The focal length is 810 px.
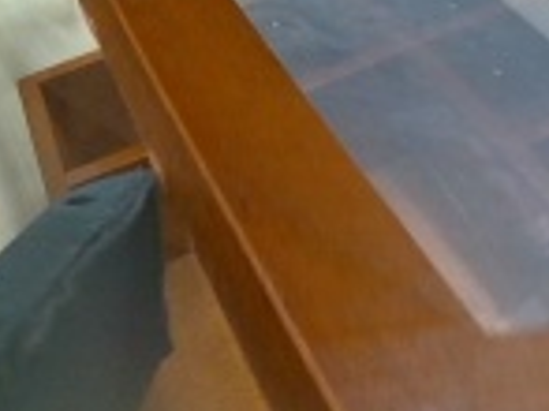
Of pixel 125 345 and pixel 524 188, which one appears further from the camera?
pixel 524 188

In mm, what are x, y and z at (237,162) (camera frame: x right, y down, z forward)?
(-4, -5, 100)

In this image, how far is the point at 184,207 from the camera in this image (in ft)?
0.333

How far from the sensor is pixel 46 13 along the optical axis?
45.7 centimetres

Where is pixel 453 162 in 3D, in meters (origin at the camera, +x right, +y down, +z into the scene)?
(0.035, -0.008, 0.154)

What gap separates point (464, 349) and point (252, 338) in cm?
3.0

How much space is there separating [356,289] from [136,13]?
0.078m

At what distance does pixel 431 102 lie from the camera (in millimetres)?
173

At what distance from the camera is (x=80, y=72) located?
320mm

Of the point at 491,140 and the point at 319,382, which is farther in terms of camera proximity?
the point at 491,140

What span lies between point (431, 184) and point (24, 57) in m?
0.335

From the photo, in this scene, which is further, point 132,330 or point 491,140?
point 491,140

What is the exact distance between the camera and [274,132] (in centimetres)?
11.9

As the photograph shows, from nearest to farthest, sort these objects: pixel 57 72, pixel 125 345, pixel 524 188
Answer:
pixel 125 345
pixel 524 188
pixel 57 72

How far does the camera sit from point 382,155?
144 mm

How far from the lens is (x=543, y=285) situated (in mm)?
117

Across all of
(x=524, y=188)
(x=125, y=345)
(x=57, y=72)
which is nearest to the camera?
(x=125, y=345)

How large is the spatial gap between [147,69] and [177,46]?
0.010 meters

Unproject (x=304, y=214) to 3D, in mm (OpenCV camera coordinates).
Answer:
(4, 1, 93)

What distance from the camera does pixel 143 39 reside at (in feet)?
0.448

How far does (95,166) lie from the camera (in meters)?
0.292

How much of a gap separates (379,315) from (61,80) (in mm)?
259
